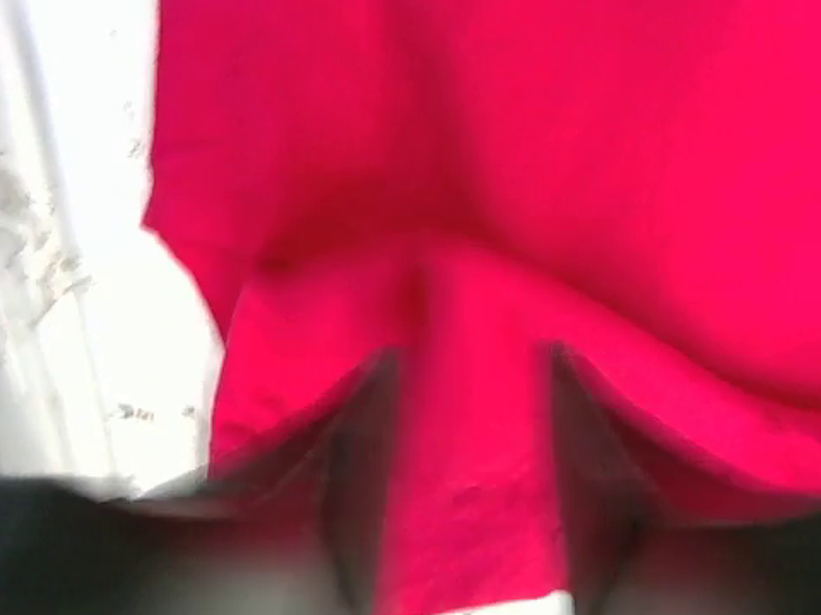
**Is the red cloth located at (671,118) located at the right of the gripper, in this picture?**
yes

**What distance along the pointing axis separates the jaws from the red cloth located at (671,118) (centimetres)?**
About 10.0 cm along the axis.

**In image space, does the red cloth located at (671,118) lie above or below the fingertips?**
In the picture, the red cloth located at (671,118) is above the fingertips.

